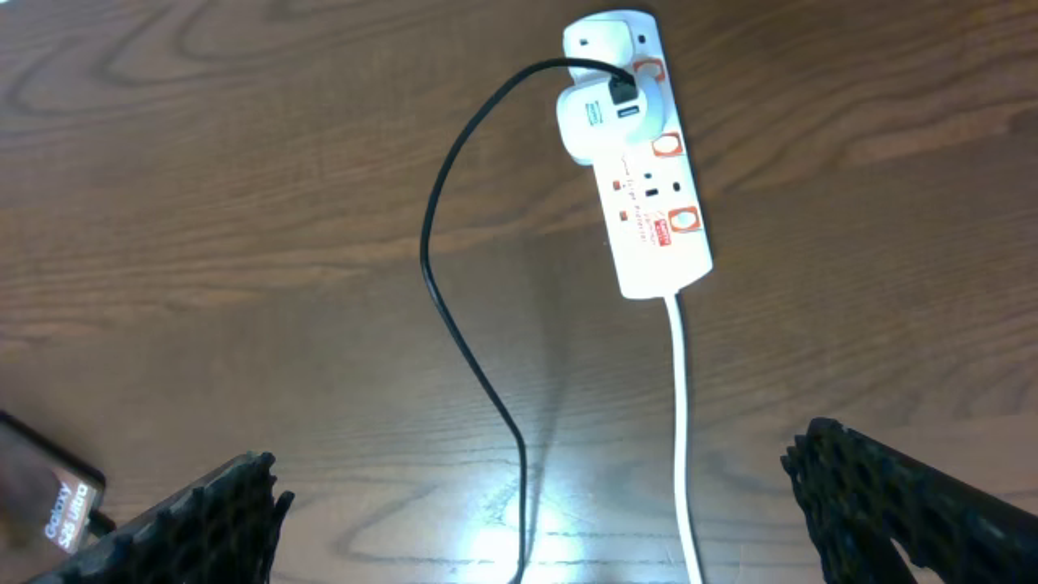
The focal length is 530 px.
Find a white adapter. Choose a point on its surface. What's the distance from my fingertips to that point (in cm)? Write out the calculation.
Where the fingertips would meet: at (513, 482), depth: about 9.5 cm
White adapter: at (618, 127), depth: about 34.1 cm
Forward = object depth - fingertip depth = 34.1 - 9.5 = 24.6 cm
Right of the fingertips: about 6.8 cm
Down from the fingertips: about -14.0 cm
Total distance = sqrt(forward^2 + right^2 + down^2) = sqrt(24.6^2 + 6.8^2 + (-14.0)^2) = 29.1 cm
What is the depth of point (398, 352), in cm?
43.3
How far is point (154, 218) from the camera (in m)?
0.487
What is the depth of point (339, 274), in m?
0.446
